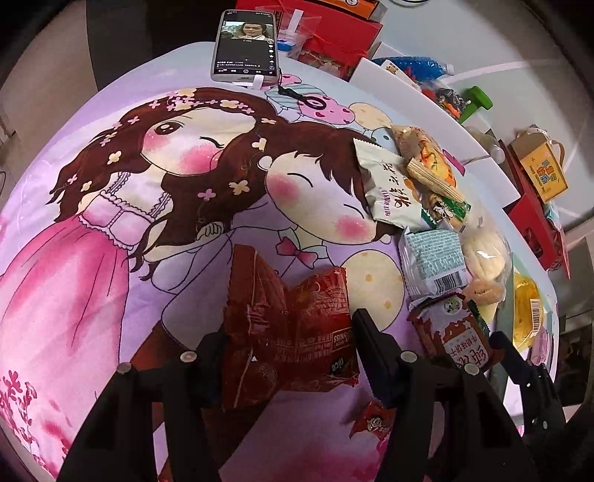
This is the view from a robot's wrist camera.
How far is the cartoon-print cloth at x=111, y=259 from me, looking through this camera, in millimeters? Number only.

108

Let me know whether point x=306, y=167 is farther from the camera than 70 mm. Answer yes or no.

Yes.

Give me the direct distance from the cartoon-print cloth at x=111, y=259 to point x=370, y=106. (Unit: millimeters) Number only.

317

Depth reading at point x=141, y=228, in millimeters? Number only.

121

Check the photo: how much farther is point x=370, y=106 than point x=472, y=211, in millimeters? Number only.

39

